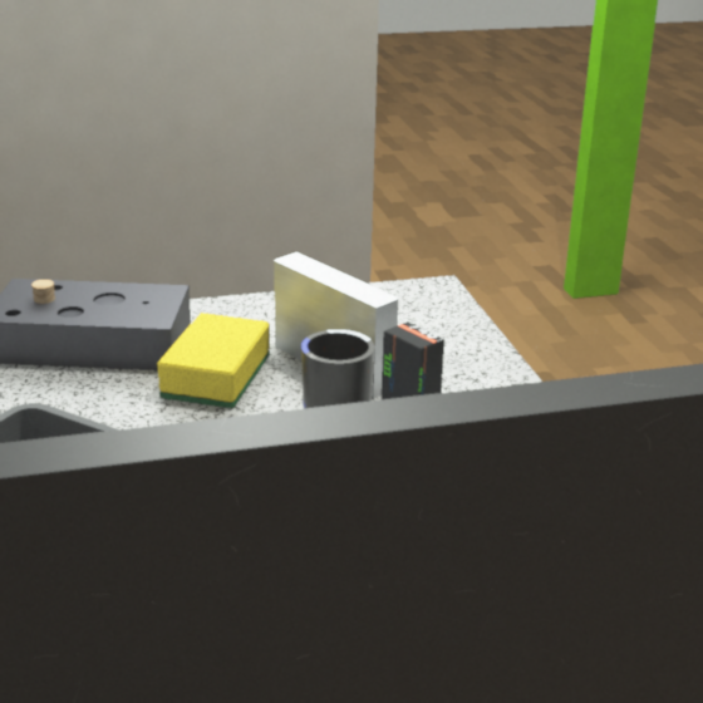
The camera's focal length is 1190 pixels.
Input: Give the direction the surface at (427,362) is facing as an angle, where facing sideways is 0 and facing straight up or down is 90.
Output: approximately 0 degrees
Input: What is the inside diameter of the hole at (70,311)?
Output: approximately 0.9 inches
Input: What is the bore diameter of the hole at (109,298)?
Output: approximately 1.1 inches
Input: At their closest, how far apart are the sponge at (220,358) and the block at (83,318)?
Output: approximately 0.2 inches
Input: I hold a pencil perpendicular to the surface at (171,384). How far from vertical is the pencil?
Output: approximately 89 degrees
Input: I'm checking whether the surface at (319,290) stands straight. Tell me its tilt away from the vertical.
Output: approximately 0 degrees
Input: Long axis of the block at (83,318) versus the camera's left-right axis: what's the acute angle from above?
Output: approximately 3 degrees
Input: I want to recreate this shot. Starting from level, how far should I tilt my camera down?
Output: approximately 27 degrees
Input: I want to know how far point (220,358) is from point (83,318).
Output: approximately 5.4 inches
